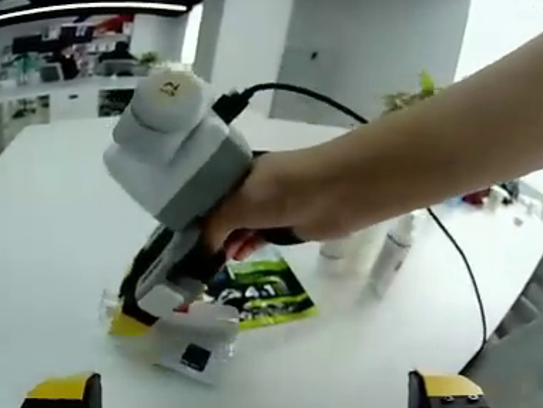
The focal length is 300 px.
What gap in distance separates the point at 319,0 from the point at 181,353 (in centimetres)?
374.3

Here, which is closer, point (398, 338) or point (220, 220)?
point (220, 220)

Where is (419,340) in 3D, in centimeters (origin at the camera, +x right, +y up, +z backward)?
(18.0, -15.3, -30.0)

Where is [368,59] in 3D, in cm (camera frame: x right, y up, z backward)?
(95.3, 143.0, -260.2)

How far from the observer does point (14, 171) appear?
0.477m

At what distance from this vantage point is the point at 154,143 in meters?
0.138

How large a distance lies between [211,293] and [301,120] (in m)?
3.342

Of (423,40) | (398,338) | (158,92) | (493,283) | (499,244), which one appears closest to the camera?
(158,92)

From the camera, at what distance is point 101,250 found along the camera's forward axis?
328mm

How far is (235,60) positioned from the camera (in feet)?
8.720

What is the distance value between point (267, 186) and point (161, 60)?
18.076ft

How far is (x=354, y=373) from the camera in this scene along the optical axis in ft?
0.810

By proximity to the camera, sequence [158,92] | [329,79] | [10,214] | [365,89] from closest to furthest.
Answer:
[158,92] → [10,214] → [365,89] → [329,79]

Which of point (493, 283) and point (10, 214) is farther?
point (493, 283)

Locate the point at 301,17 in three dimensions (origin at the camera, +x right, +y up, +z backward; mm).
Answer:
(404, 2282, -3164)

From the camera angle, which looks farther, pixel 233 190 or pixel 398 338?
pixel 398 338

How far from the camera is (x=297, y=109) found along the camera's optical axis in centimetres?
346.5

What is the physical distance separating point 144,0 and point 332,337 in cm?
654.7

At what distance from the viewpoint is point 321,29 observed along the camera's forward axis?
2.976 meters

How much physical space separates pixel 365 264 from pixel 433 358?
16.9 cm

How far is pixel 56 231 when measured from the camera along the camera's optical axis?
339mm

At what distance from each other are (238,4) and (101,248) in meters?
2.784

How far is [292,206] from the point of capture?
161mm
